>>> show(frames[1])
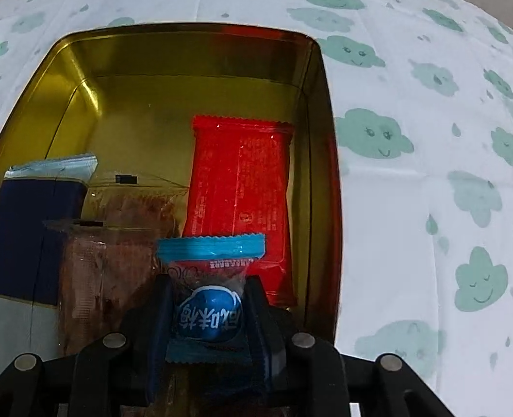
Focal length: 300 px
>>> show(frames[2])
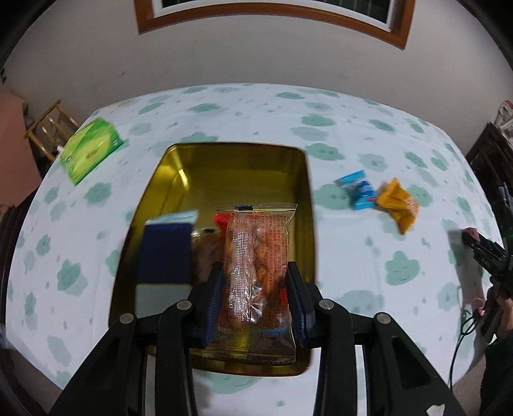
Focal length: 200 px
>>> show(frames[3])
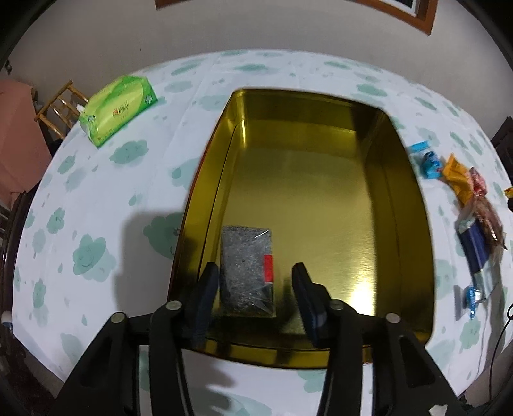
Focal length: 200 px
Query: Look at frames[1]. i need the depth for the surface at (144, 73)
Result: The surface at (144, 73) sits about 0.189 m away.
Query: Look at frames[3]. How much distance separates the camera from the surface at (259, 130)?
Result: Looks like 0.214 m.
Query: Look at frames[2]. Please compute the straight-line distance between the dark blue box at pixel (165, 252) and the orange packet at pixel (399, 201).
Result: Approximately 0.289 m.
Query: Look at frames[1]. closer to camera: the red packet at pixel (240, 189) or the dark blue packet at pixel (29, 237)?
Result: It's the dark blue packet.
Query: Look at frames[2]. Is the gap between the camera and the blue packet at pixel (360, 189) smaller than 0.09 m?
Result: No
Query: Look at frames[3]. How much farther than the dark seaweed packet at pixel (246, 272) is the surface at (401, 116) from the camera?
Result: 0.115 m.
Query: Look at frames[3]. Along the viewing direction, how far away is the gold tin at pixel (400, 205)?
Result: Approximately 0.150 m.
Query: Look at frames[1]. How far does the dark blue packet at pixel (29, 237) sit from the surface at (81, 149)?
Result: Roughly 0.089 m in a straight line.
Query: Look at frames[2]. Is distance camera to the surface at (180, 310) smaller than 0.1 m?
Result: Yes
